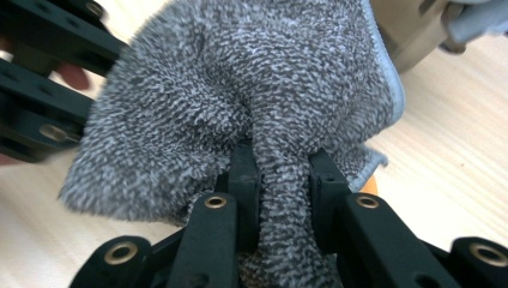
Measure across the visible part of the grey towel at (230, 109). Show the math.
Real size ≈ 10.6 cm
Edges: (115, 64), (367, 164)
Apparent size = √((367 - 115)² + (164 - 64)²) = 271 px
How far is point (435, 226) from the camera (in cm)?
21.6
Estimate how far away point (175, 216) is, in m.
0.084
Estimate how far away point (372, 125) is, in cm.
10.0
